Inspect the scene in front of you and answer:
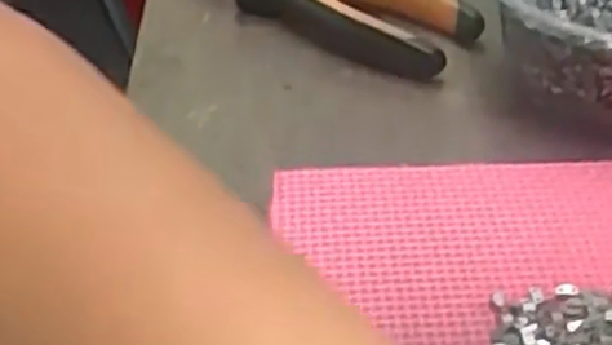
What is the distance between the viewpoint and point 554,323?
278 mm

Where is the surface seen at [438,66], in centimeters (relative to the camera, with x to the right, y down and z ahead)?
(5.6, -4.5, 40.5)

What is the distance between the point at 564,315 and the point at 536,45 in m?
0.117

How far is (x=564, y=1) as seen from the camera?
35.0 centimetres

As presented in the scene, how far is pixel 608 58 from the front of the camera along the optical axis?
33.7cm

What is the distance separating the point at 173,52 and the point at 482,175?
15.4 centimetres

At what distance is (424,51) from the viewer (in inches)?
16.05

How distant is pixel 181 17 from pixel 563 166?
199 millimetres

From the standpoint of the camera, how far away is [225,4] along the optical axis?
0.455 meters

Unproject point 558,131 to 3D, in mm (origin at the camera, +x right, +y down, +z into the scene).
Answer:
(99, -16, 378)

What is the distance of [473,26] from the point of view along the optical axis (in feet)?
1.406

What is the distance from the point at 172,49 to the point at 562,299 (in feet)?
0.697

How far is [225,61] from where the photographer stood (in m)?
0.423

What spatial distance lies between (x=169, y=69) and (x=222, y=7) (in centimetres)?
5.2

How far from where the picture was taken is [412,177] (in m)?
0.344

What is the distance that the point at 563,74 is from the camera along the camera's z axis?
35.4 centimetres

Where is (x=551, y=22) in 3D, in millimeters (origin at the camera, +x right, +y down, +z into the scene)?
(88, -54, 342)
